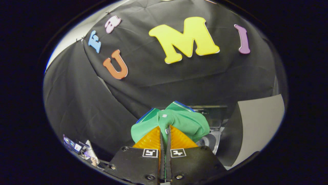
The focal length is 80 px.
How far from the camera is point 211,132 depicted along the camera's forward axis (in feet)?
1.228

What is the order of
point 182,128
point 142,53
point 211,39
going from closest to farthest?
point 182,128 < point 211,39 < point 142,53

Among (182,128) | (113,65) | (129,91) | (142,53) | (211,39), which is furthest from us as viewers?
(129,91)

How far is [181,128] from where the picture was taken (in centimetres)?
12.8

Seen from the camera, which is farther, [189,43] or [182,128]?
[189,43]

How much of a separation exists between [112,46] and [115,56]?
0.397 feet

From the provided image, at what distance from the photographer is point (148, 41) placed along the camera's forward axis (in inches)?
16.81

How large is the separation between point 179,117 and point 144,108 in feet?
2.770

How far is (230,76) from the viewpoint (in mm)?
459

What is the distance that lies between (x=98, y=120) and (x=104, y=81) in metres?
0.527

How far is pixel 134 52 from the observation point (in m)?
0.505

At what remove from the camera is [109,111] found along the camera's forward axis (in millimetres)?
756

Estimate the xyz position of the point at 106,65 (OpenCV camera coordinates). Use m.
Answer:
(-0.585, -0.313, 0.605)

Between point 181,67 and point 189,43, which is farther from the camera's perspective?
point 181,67

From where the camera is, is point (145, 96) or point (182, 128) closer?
point (182, 128)

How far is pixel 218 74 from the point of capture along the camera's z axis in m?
0.491

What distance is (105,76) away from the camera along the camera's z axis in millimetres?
672

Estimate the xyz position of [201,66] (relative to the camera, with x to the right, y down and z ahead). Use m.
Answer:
(0.231, -0.203, 0.486)

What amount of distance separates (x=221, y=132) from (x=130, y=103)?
958mm

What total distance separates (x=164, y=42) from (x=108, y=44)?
1.682 ft

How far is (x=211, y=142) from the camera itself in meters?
0.324

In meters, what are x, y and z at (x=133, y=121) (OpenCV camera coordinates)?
(-0.462, 0.452, 1.018)

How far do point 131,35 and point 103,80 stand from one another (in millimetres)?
612
